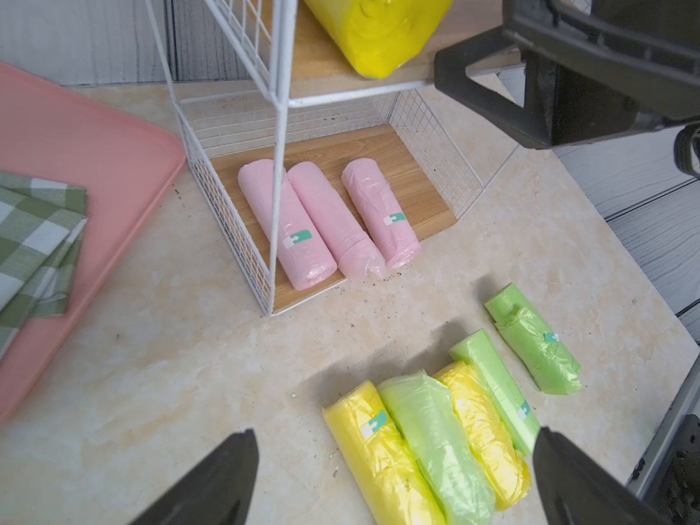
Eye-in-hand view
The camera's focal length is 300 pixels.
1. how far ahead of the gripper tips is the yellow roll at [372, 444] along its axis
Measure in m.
About 0.106 metres.
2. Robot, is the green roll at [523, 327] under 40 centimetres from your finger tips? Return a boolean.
true
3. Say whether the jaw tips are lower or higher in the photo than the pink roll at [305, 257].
The jaw tips are lower in the photo.
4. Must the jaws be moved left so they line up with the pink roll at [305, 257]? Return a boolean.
true
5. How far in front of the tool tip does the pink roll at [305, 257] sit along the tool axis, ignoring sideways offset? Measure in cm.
Looks like 20.5 centimetres.
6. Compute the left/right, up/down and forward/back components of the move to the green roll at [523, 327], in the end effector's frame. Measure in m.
Move 0.167 metres right, 0.141 metres down and 0.243 metres forward.
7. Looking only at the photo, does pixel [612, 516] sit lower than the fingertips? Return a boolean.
True.
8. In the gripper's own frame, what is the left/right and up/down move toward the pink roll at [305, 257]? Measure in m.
The in-plane displacement from the gripper axis to the pink roll at [305, 257] amounts to 0.079 metres left and 0.036 metres down.
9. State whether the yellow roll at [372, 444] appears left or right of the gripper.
Left for the yellow roll at [372, 444].
